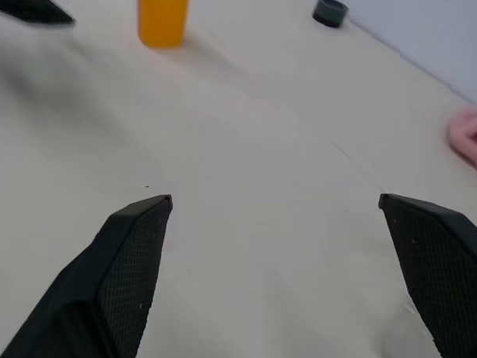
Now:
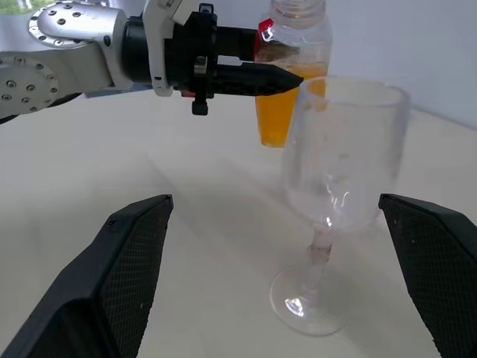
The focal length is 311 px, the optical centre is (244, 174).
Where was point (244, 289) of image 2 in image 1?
[167, 137]
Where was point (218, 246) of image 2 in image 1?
[145, 99]
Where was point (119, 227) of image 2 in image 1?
on the gripper
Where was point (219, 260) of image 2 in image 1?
[145, 111]
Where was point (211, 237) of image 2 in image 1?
[138, 90]
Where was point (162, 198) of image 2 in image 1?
on the gripper
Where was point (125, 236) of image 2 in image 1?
on the gripper
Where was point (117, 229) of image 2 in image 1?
on the gripper
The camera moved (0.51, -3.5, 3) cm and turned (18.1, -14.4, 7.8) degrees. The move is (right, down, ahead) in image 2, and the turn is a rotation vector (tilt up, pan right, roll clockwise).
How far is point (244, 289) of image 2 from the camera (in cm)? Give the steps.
Match in image 1: (167, 137)
Lens distortion: small
Without the rotation = (167, 137) rotated by (-18.1, 14.4, -7.8) degrees = (249, 241)
Disparity in y = 241 − 289 = -48 px
Pixels from centre = 241 − 174 = 67 px
Depth = (focal length × move down − pixels from centre × move ahead) / disparity = (311 × (-3.5) − 67 × 3) / (-48) = (-1088.5 − 201) / (-48) = -1289.5 / (-48) = 26.9 cm
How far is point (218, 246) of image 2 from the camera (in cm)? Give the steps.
Match in image 1: (145, 99)
Lens distortion: small
Without the rotation = (145, 99) rotated by (-18.1, 14.4, -7.8) degrees = (226, 208)
Disparity in y = 208 − 246 = -38 px
Pixels from centre = 208 − 174 = 34 px
Depth = (focal length × move down − pixels from centre × move ahead) / disparity = (311 × (-3.5) − 34 × 3) / (-38) = (-1088.5 − 102) / (-38) = -1190.5 / (-38) = 31.3 cm
